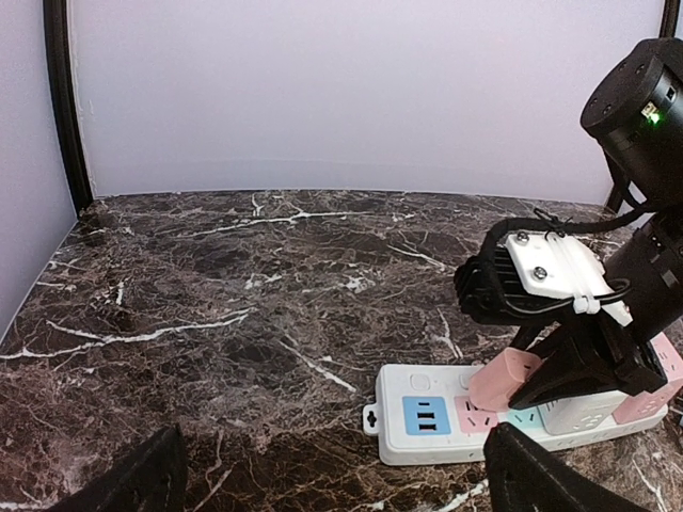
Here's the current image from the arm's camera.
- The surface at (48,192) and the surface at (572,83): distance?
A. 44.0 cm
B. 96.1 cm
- B
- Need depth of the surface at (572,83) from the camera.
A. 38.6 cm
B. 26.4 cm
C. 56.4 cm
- C
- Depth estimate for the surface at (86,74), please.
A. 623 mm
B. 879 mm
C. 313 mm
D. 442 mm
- D
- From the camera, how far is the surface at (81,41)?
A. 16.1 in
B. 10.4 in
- A
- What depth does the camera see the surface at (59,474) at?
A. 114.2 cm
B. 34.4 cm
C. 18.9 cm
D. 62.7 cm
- C
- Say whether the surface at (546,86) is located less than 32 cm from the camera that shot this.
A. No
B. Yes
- A
